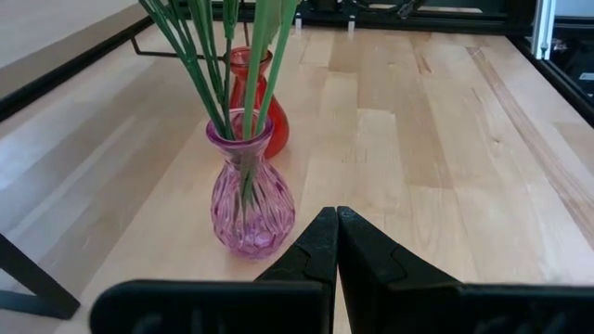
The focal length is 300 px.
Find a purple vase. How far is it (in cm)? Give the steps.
Location: (254, 218)
Opposite edges: (213, 191), (287, 186)
Span in pixels = sqrt((287 - 213)^2 + (191 - 186)^2) = 74 px
Actual span: about 5.1 cm
Depth = focal length * actual span / span in pixels = 300 * 5.1 / 74 = 20.7 cm
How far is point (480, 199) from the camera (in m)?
0.28
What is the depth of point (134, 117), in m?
0.38
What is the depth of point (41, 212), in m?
0.27
